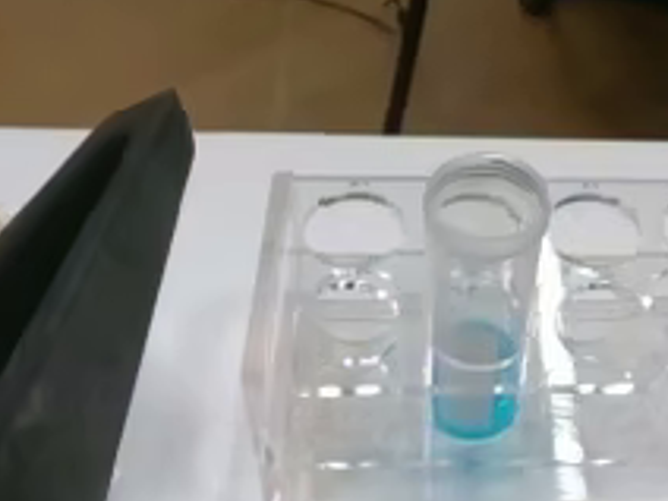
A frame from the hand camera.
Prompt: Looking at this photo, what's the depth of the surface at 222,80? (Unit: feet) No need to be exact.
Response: 5 ft.

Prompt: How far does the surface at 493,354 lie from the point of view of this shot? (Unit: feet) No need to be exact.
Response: 1 ft.

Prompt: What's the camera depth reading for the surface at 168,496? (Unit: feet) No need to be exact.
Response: 1 ft.

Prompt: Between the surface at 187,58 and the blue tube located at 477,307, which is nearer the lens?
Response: The blue tube located at 477,307.

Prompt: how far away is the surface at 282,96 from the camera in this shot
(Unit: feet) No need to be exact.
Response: 5 ft.

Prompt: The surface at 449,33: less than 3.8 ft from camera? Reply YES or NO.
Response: NO.

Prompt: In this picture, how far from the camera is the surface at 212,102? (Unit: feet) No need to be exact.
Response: 5 ft.

